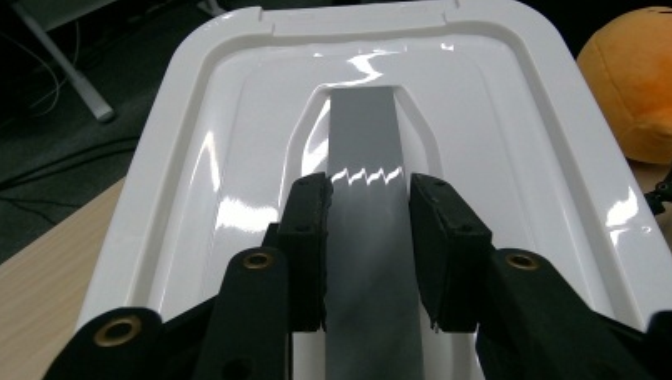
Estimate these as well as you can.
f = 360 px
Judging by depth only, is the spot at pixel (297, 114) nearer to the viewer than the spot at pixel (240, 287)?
No.
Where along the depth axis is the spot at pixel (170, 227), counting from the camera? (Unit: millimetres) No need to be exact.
161 mm.
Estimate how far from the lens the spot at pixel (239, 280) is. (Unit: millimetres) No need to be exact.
66 mm.
